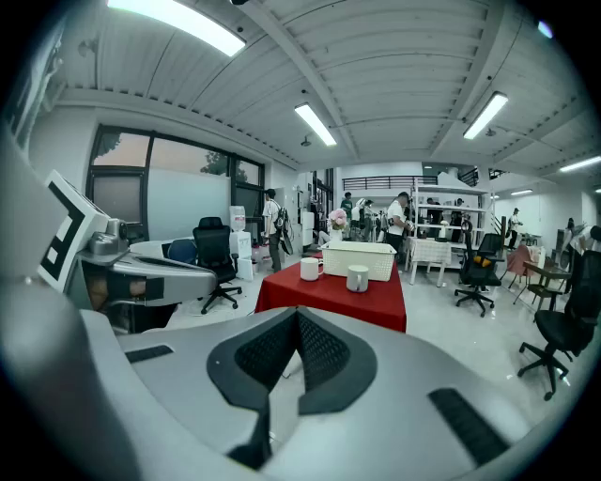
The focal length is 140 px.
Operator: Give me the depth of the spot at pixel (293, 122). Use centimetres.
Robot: 221.7 cm
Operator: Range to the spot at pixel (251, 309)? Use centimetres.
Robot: 159.0 cm
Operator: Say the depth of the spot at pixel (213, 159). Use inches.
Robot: 95.5 in
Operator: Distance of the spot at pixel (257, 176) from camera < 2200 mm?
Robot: no
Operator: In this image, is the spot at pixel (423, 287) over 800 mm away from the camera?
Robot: yes
